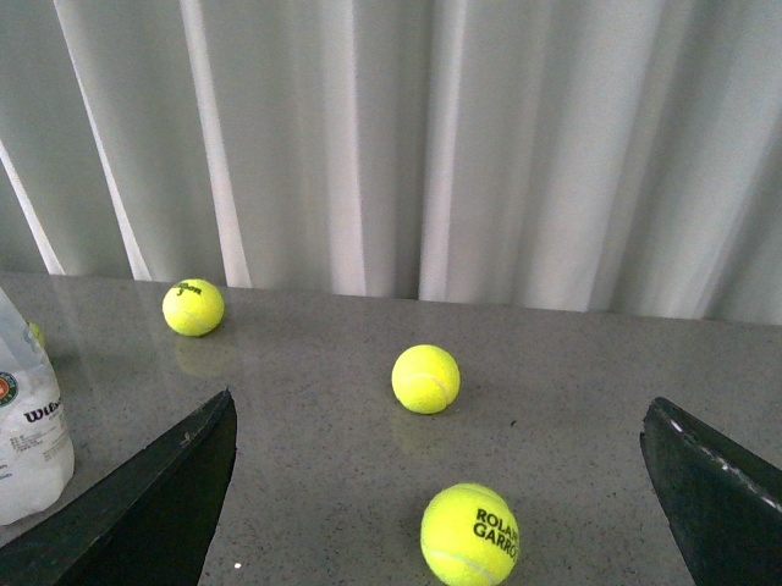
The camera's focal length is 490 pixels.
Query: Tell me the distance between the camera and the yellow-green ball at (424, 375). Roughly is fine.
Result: 45 cm.
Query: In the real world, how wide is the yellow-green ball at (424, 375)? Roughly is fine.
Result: 7 cm.
